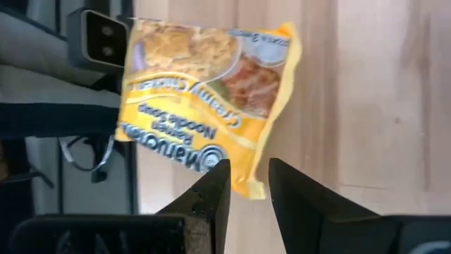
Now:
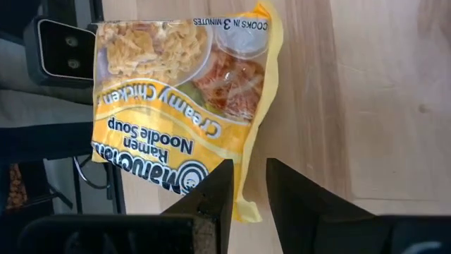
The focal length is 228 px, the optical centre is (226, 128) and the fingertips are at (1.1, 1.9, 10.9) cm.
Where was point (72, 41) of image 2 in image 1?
[108, 31]
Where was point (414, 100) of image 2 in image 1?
[392, 113]
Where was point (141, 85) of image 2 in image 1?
[174, 77]
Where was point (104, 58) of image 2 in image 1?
[141, 50]
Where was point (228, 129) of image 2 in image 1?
[247, 122]
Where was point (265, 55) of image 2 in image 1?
[283, 66]
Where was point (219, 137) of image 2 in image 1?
[239, 128]
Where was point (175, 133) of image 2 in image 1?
[201, 121]
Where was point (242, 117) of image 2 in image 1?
[260, 113]
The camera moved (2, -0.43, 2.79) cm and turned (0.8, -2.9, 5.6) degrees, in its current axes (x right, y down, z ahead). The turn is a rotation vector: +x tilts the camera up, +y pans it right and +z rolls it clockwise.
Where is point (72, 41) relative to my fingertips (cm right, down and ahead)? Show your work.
In image 1: (108, 31)
Lens distortion: small
Corrected for the turn = (108, 31) rotated by (-0.8, 2.9, -5.6) degrees = (114, 48)
Shift in x = 114 - 72 = 42 px
Pixels from centre = 114 - 226 = -112 px
Depth = (focal length · move right - pixels from centre · move ahead) / shift = (228 · 2 - (-112) · 2.79) / 42 = (456 - (-312.48)) / 42 = 768.48 / 42 = 18.3 cm
Right of the camera = (x - centre x) · depth / focal length = (72 - 226) · 18.3 / 228 = -12.4 cm
Down from the camera = (y - centre y) · depth / focal length = (41 - 128) · 18.3 / 228 = -7.0 cm
Offset = (right, down, depth) - fingertips = (-12.4, -7.0, 18.3) - (1.1, 1.9, 10.9) = (-13.5, -8.9, 7.4) cm
Between the fingers? no
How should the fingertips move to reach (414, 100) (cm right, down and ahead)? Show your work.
In image 1: (392, 113)
Lens distortion: small
Corrected for the turn = (392, 113) rotated by (-0.8, 2.9, -5.6) degrees = (408, 98)
Shift in x = 408 - 414 = -6 px, too small to triangulate
Estimated depth ≈ 10.0 cm
Right of the camera ≈ 8.4 cm
Down from the camera ≈ -1.2 cm
Offset = (right, down, depth) - fingertips = (8.4, -1.2, 10.0) - (1.1, 1.9, 10.9) = (7.3, -3.1, -0.9) cm
Between the fingers? no
